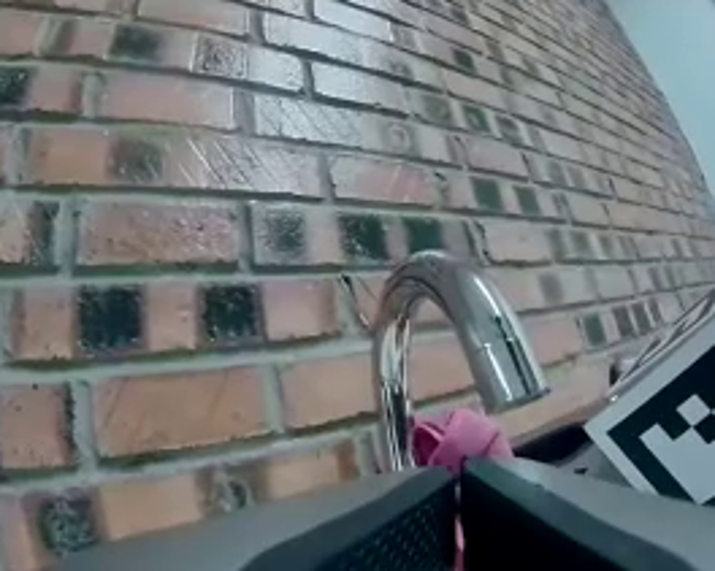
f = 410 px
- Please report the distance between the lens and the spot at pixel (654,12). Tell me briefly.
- Roughly 112.5cm.
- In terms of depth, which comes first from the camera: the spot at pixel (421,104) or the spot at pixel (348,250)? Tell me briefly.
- The spot at pixel (348,250) sits closer.
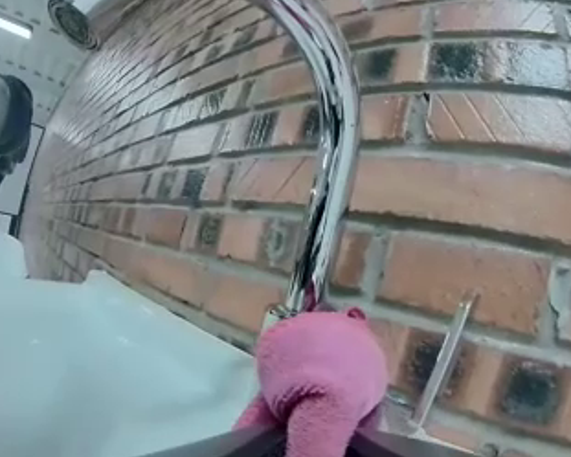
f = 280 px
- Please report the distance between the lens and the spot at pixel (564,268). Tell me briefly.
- Roughly 12.1cm.
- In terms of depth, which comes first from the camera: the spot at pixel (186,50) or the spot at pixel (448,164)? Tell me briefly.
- The spot at pixel (448,164) sits closer.
